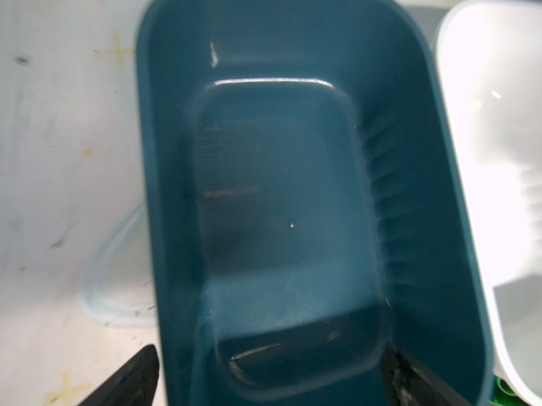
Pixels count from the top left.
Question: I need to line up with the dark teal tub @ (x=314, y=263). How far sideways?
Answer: 1.4 in right

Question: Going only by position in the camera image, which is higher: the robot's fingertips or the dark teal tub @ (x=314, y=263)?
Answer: the dark teal tub @ (x=314, y=263)

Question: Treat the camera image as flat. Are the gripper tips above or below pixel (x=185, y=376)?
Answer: above

